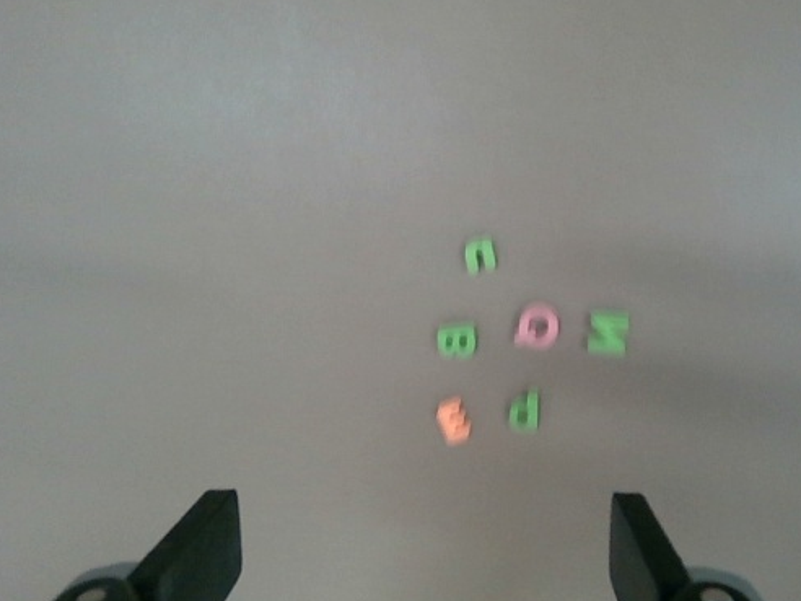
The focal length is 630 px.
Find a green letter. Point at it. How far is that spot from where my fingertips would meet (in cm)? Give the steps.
Where the fingertips would meet: at (424, 527), depth ≈ 16.4 cm
Green letter: at (609, 326), depth ≈ 53.2 cm
Forward = object depth - fingertip depth = 53.2 - 16.4 = 36.8 cm
Right of the fingertips ≈ 13.3 cm
Down from the fingertips ≈ -3.0 cm
Distance = sqrt(forward^2 + right^2 + down^2) = sqrt(36.8^2 + 13.3^2 + (-3.0)^2) = 39.2 cm
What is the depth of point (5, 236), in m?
0.55
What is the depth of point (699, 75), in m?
0.50
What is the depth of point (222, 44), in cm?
50.8
